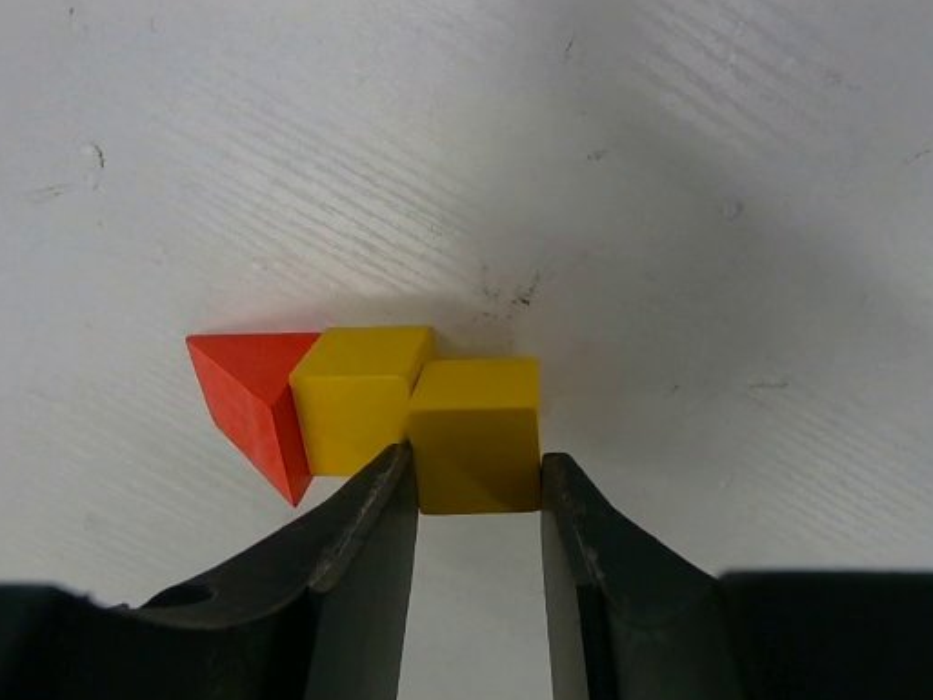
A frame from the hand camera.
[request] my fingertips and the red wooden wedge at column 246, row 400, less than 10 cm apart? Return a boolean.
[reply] true
